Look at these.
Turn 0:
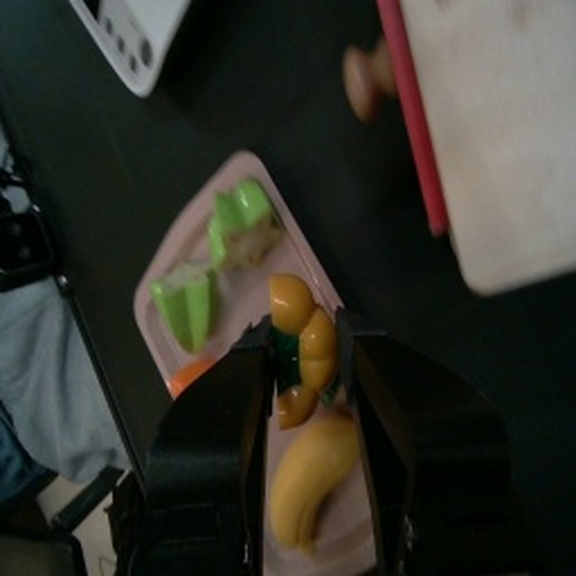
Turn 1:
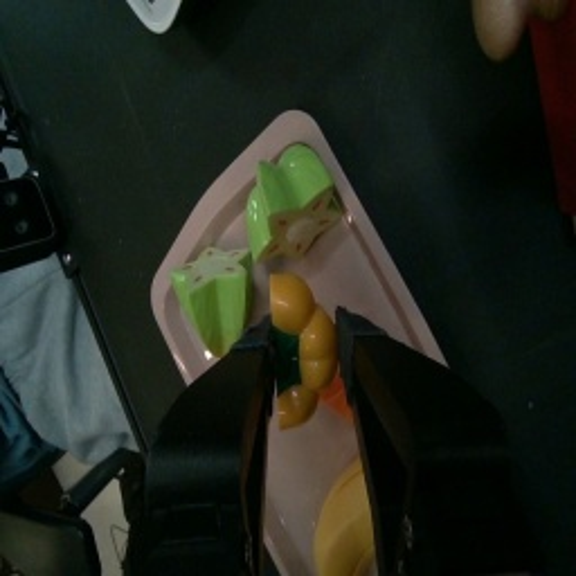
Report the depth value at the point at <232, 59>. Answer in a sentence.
The depth of the point at <232, 59> is 8.4 inches.

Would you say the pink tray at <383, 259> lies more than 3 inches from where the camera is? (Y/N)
Y.

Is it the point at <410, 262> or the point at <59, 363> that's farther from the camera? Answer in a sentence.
Between the point at <59, 363> and the point at <410, 262>, the one that lies farther from the camera is the point at <59, 363>.

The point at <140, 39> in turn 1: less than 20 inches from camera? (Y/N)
Y.

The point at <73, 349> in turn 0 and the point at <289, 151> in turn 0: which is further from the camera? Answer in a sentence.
Measured from the camera, the farther of the point at <73, 349> in turn 0 and the point at <289, 151> in turn 0 is the point at <73, 349> in turn 0.

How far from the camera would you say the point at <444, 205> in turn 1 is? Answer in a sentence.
From where the picture was taken, the point at <444, 205> in turn 1 is about 6.8 inches away.

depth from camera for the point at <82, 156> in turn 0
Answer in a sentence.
The point at <82, 156> in turn 0 sits 12.9 inches from the camera.

